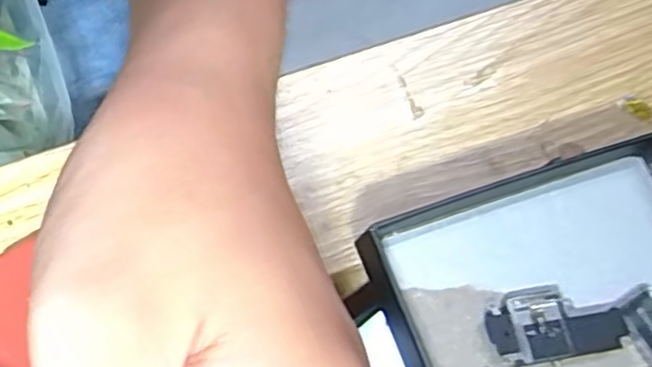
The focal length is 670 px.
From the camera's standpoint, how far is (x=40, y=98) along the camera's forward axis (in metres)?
0.25

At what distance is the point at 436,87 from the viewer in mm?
235

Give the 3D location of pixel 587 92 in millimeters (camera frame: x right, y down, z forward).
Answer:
(83, -29, 249)

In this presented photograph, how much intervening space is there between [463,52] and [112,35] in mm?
149

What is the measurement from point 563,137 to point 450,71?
0.04m

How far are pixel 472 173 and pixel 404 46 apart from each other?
4.7cm

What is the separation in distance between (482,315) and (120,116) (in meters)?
0.12

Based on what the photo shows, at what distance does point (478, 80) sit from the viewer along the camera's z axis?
9.37 inches

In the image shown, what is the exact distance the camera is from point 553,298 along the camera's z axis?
0.643ft

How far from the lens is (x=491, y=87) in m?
0.24

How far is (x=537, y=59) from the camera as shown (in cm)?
24.7

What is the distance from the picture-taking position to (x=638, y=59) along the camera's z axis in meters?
0.26

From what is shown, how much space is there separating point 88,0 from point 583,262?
0.736 feet

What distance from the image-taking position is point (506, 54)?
0.802ft

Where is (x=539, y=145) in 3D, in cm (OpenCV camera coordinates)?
(6.6, -1.2, 23.9)

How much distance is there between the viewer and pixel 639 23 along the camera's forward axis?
0.26 meters

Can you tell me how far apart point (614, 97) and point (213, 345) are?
188mm

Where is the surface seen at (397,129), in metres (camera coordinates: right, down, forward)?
(0.021, -0.017, 0.225)
